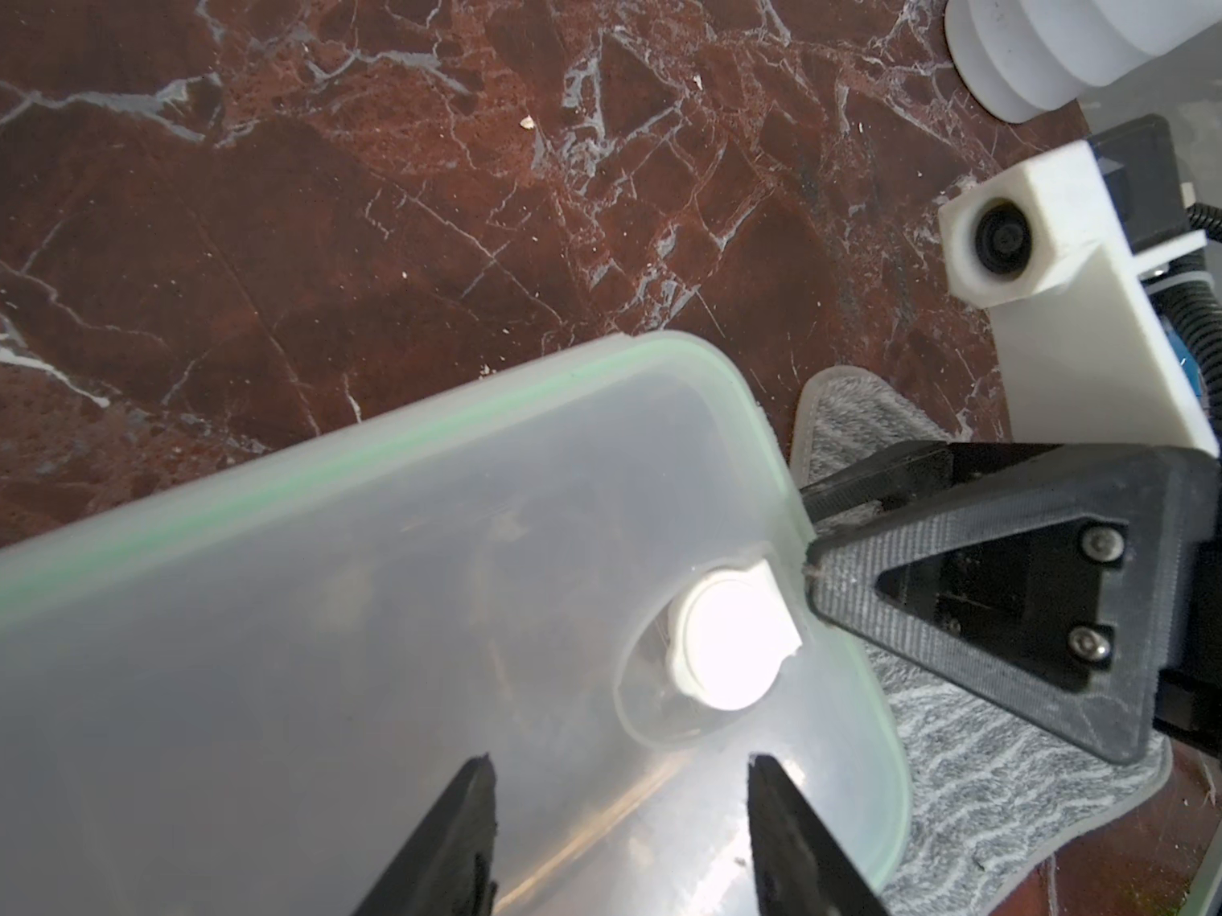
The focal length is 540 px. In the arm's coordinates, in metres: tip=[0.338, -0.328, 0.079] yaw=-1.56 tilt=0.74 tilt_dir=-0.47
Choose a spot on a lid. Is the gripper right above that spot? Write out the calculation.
Lid: at (170, 712)
Where the gripper would land: (513, 692)
Gap right in the image ≈ -0.089 m
Gap up in the image ≈ 0.002 m
Image right, in the arm's axes = (cos(yaw), sin(yaw)) = (cos(-1.56), sin(-1.56)) = (0.011, -1.000)
Image up, in the arm's axes = (-sin(yaw), cos(yaw)) = (1.000, 0.011)
Move = gap right × image right + gap up × image up = -0.089 × (0.011, -1.000) + 0.002 × (1.000, 0.011) = (0.001, 0.089) m
Target = tip + move = (0.338, -0.328) + (0.001, 0.089) = (0.339, -0.239) m
Length of the move = √(0.001² + 0.089²) = 0.089 m
Lined up (within 0.02 m)? 0.089 ≥ 0.02, so no
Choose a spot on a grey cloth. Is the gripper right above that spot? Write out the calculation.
Grey cloth: at (1012, 792)
Where the gripper would land: (513, 692)
Gap right in the image ≈ 0.226 m
Gap up in the image ≈ -0.055 m
Image right, in the arm's axes = (cos(yaw), sin(yaw)) = (cos(-1.56), sin(-1.56)) = (0.011, -1.000)
Image up, in the arm's axes = (-sin(yaw), cos(yaw)) = (1.000, 0.011)
Move = gap right × image right + gap up × image up = 0.226 × (0.011, -1.000) + (-0.055) × (1.000, 0.011) = (-0.053, -0.227) m
Target = tip + move = (0.338, -0.328) + (-0.053, -0.227) = (0.285, -0.555) m
Length of the move = √((-0.053)² + (-0.227)²) = 0.233 m
Lined up (within 0.02 m)? 0.233 ≥ 0.02, so no
